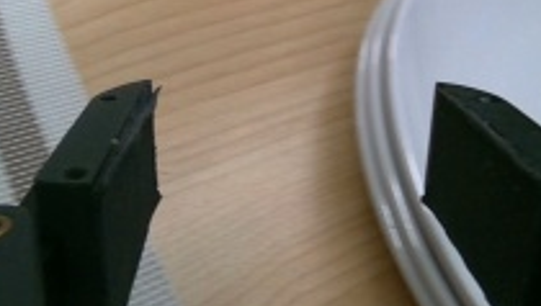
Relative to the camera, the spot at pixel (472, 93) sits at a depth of 9.8cm.
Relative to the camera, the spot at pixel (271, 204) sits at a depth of 15.3cm.
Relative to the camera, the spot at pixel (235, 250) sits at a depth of 14.3cm.
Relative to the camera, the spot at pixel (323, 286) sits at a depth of 14.5cm.
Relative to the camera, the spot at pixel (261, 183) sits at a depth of 15.5cm.
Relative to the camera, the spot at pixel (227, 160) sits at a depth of 15.6cm.
